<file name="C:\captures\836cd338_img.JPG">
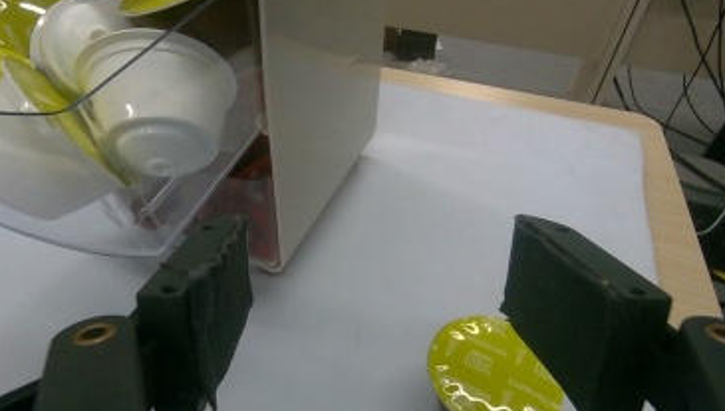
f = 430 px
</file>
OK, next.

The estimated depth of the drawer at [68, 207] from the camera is 12.9 centimetres.
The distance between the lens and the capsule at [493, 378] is 17.2 centimetres.
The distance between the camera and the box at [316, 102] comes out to 21.3 centimetres.
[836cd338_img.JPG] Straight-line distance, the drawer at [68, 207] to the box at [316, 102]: 12.0 centimetres.
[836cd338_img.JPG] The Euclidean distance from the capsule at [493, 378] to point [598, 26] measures 159.5 centimetres.
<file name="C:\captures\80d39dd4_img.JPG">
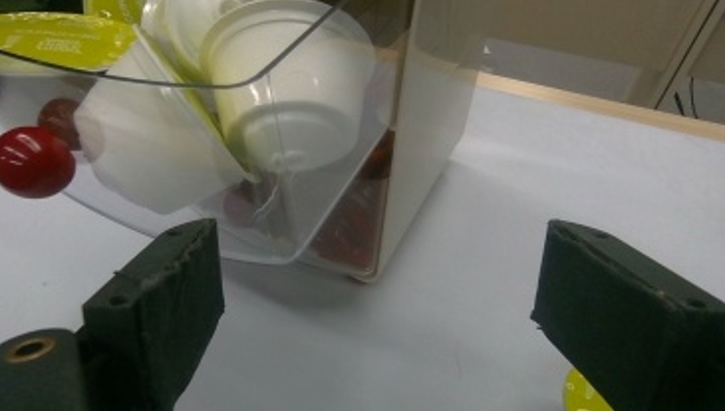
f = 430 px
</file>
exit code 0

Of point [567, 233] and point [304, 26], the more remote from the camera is point [304, 26].
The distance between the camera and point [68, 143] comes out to 10.4 centimetres.
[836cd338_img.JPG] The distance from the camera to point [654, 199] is 36.4 centimetres.
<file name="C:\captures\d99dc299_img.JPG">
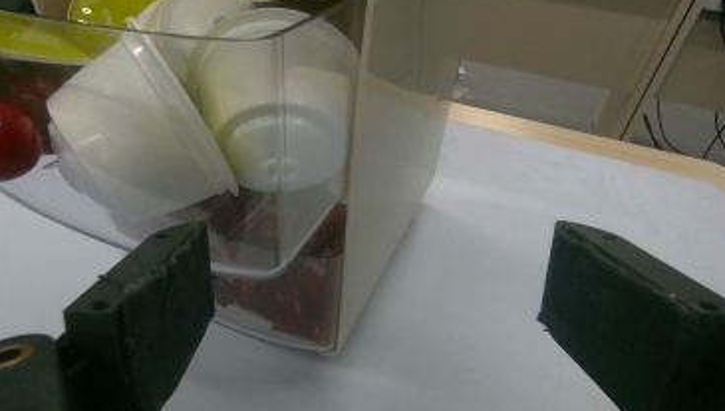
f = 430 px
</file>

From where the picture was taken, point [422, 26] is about 14.7 centimetres away.
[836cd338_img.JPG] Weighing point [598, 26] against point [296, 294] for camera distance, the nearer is point [296, 294].
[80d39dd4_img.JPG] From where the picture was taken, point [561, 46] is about 150.8 centimetres away.
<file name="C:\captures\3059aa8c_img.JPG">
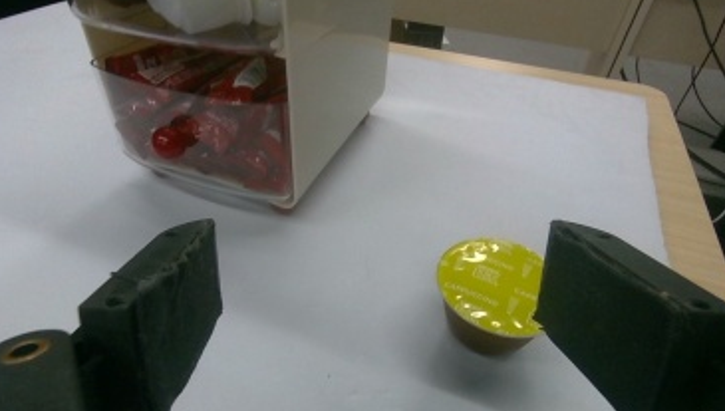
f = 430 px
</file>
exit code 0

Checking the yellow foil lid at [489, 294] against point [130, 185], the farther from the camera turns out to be point [130, 185].
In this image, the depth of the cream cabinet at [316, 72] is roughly 21.8 centimetres.
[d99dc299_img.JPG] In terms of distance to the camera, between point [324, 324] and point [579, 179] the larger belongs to point [579, 179].
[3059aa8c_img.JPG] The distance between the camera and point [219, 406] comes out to 17.1 centimetres.
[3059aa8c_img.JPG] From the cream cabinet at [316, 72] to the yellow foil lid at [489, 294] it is 13.4 centimetres.
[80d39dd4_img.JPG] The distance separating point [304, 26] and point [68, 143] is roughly 6.7 centimetres.
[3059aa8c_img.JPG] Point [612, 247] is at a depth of 8.4 centimetres.
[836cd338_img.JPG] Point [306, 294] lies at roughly 24.3 centimetres from the camera.
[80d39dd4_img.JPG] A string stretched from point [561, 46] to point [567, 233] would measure 164.5 centimetres.
